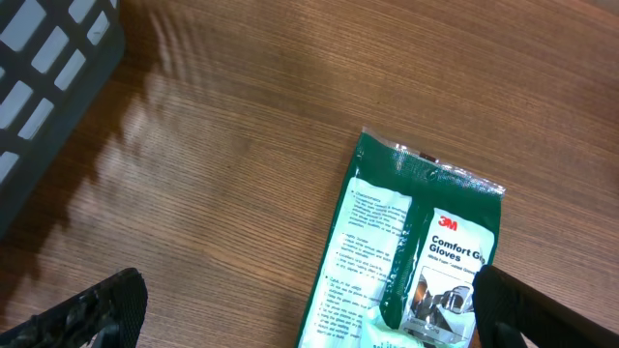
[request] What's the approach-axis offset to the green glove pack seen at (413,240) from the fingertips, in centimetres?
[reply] 12.3 cm
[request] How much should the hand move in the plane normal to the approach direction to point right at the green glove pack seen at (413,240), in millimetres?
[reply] 80 mm to the right, 79 mm down
